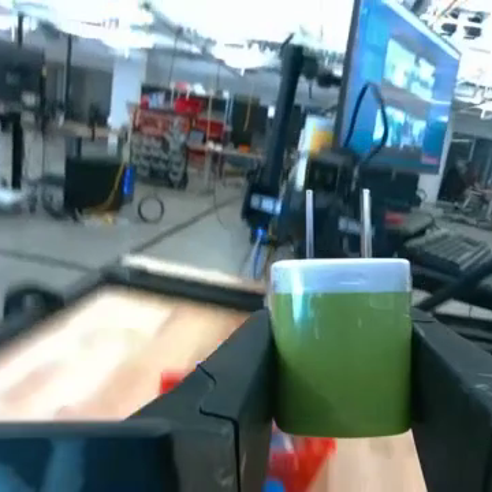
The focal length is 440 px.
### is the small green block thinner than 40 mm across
yes

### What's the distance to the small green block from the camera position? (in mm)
The camera depth at the small green block is 82 mm.

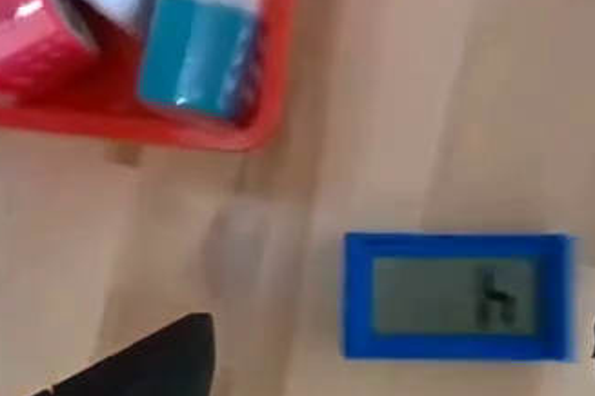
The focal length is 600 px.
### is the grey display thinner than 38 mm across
yes

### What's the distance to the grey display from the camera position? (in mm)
The camera depth at the grey display is 167 mm.

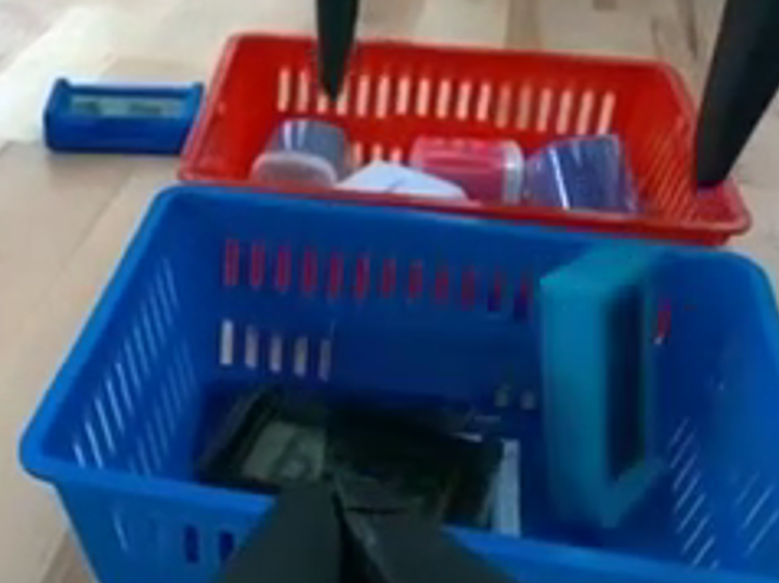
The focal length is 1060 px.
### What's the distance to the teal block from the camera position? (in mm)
The camera depth at the teal block is 245 mm.

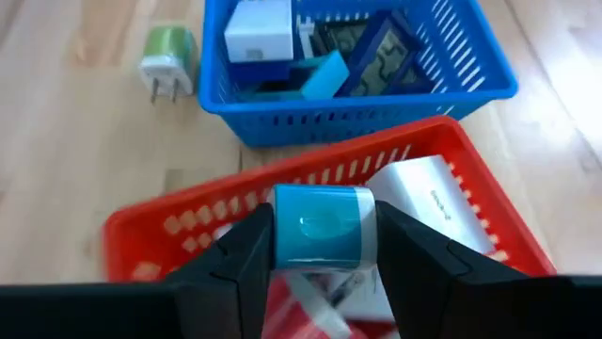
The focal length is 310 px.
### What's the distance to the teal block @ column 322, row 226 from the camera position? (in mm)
The camera depth at the teal block @ column 322, row 226 is 101 mm.

